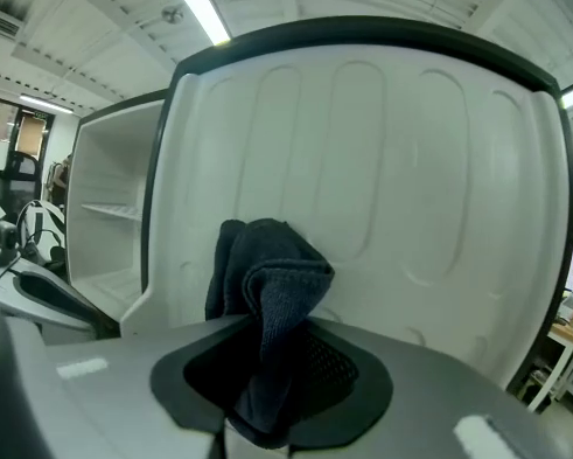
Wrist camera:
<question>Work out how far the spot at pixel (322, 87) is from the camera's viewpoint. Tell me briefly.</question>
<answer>Roughly 10.8 centimetres from the viewpoint.</answer>
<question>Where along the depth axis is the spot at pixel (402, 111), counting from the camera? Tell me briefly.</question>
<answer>Around 9.3 centimetres.</answer>
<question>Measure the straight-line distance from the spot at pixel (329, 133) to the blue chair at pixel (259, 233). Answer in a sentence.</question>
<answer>I can't see the blue chair here.</answer>
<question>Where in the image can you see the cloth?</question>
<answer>(267, 284)</answer>
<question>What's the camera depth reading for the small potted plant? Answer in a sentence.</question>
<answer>This photo doesn't show any small potted plant.</answer>
